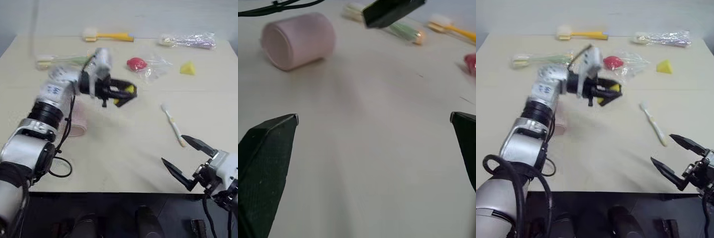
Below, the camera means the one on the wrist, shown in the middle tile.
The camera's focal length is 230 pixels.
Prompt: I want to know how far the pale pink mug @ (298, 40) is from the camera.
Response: 13.3 inches

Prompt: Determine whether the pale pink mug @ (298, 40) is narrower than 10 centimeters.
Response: yes

